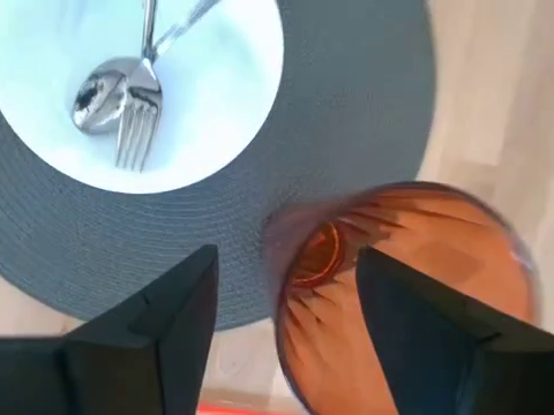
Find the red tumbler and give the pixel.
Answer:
(451,248)

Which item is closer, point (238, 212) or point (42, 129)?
point (42, 129)

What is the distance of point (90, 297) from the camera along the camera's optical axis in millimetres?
260

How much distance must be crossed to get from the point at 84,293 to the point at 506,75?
0.358 meters

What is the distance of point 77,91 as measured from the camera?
0.220m

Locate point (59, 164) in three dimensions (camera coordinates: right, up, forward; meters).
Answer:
(-0.119, 0.024, 0.195)

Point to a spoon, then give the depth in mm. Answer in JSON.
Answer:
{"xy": [103, 95], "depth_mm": 235}

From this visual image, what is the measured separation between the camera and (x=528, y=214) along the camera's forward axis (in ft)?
1.004

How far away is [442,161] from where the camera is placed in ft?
0.961

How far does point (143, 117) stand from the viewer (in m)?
0.251

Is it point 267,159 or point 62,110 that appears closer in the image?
point 62,110

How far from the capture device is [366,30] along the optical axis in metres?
0.276

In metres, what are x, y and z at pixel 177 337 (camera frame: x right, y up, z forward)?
(-0.018, -0.023, 0.065)

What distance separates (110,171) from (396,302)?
7.43 inches

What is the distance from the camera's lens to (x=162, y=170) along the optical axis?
0.243 meters

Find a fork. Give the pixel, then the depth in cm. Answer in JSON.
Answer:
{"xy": [135, 110], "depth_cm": 24.9}

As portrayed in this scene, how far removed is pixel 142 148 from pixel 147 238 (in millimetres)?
64

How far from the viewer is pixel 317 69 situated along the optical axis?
10.74 inches

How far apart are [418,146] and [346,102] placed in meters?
0.064
